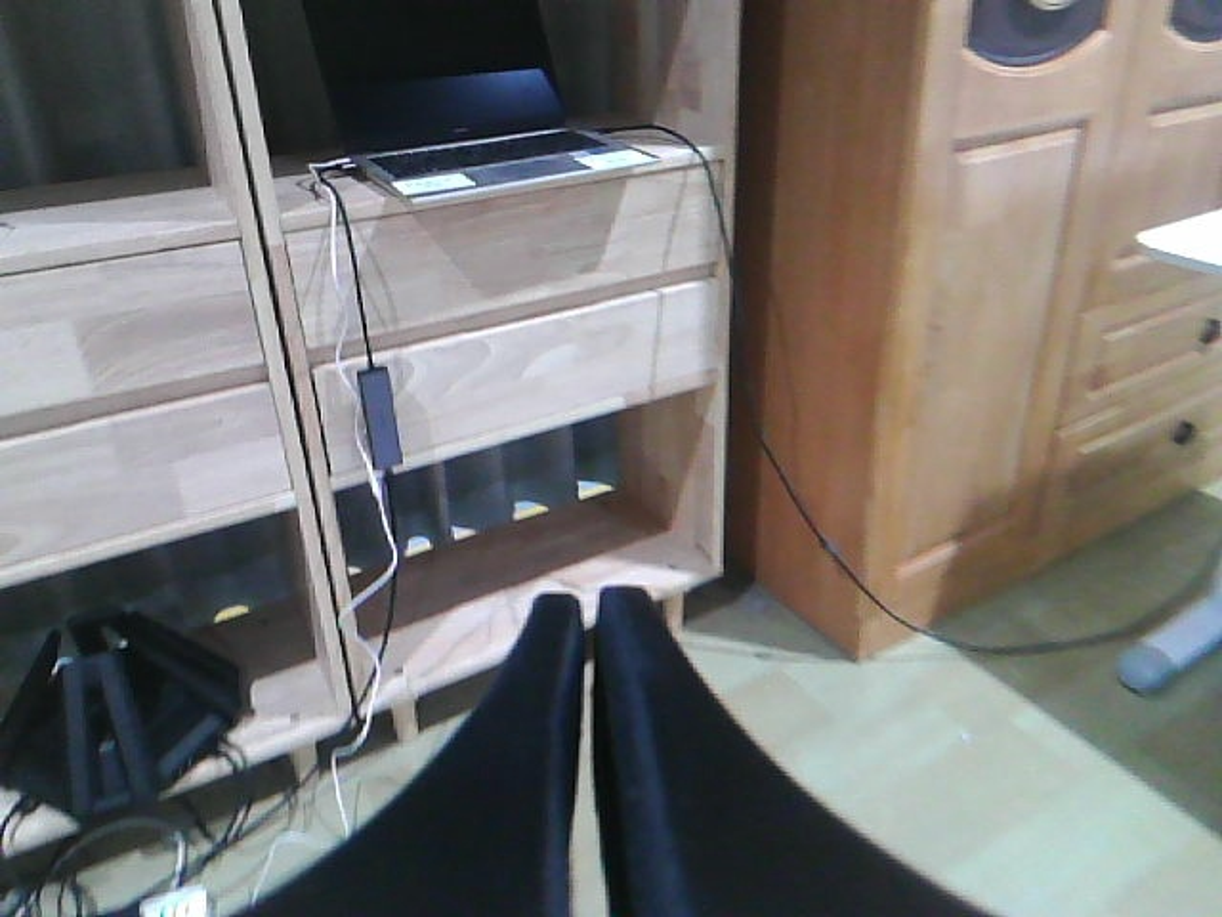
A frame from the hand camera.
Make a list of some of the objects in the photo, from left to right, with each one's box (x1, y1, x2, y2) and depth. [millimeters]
1. light wooden shelf unit: [0, 0, 346, 762], 964 mm
2. black plastic device: [0, 609, 242, 821], 1117 mm
3. black cable: [218, 741, 254, 841], 1194 mm
4. light wooden shelf unit: [220, 0, 739, 709], 1128 mm
5. open laptop: [302, 0, 653, 199], 1179 mm
6. black plastic device: [357, 367, 403, 470], 1040 mm
7. brown wooden cabinet: [731, 0, 1222, 653], 1316 mm
8. white table: [1117, 210, 1222, 693], 1160 mm

